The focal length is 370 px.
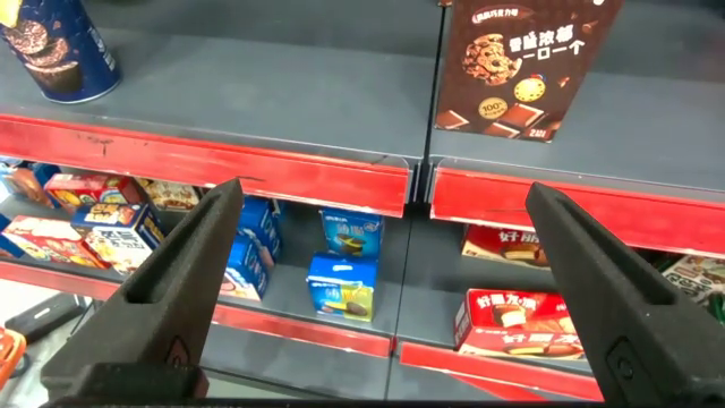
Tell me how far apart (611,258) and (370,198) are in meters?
0.209

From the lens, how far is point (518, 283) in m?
0.681

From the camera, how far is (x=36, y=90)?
34.9cm

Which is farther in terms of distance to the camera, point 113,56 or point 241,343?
point 241,343

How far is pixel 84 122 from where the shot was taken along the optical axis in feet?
1.056

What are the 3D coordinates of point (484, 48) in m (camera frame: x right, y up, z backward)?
(0.077, 0.097, -0.232)

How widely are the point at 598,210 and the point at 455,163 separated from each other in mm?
105

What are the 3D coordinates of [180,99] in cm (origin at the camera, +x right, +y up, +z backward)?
(-16.5, 9.4, -33.6)

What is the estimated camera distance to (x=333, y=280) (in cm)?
55.9

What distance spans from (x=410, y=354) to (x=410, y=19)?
518 mm

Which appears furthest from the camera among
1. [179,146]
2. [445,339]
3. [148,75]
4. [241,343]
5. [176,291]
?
[241,343]

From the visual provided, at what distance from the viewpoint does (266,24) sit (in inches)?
16.43

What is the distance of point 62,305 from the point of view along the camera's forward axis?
1.123 meters

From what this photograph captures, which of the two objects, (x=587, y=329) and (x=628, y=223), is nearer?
(x=587, y=329)

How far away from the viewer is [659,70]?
33.8cm

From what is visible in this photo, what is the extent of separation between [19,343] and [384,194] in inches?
44.28

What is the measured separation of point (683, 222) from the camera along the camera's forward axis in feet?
0.833

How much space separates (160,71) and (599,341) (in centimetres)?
41.1

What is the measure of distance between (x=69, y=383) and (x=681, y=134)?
382 mm

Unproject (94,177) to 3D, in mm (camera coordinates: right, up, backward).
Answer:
(-512, 48, -703)

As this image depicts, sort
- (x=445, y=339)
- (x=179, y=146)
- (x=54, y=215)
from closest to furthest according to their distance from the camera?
(x=179, y=146)
(x=445, y=339)
(x=54, y=215)

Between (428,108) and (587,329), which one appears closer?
(587,329)

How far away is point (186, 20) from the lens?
0.429m
